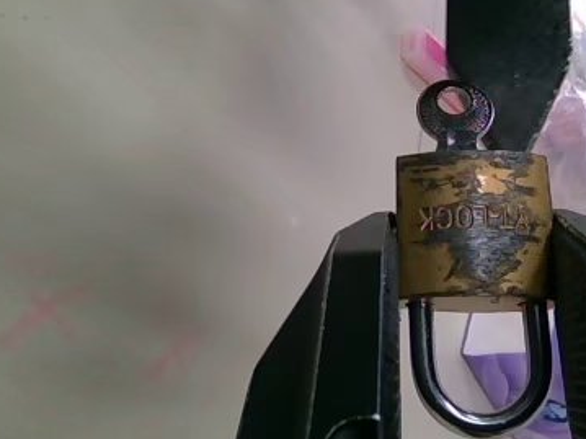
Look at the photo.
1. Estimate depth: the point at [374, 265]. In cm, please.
8.1 centimeters
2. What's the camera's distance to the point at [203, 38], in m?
0.255 meters
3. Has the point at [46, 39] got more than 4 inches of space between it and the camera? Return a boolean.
true
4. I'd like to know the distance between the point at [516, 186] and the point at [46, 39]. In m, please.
0.154 meters
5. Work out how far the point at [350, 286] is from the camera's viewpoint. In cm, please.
7.8 centimeters
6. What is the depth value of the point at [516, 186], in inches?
3.7 inches
